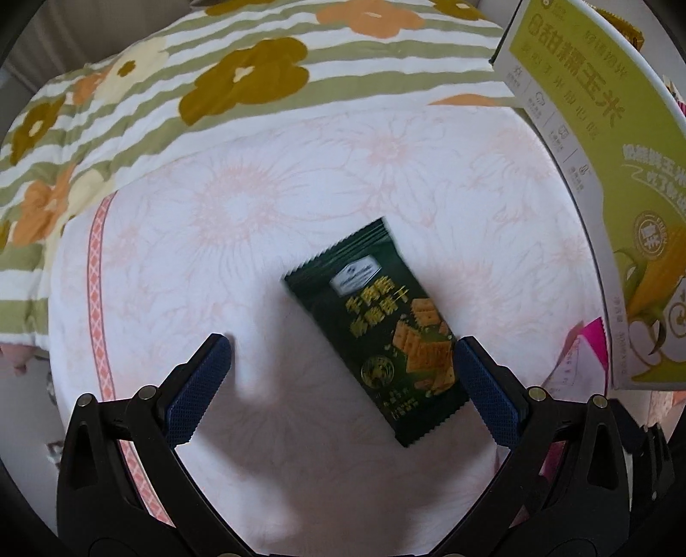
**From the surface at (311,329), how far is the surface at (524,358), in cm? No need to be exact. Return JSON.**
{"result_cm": 12}

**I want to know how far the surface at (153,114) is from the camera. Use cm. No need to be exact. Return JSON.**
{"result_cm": 37}

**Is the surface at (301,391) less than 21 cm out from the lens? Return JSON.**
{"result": true}

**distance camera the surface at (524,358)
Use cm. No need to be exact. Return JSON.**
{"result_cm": 11}

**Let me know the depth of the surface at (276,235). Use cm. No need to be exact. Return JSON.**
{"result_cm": 13}

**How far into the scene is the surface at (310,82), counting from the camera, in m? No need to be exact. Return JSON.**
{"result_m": 0.39}

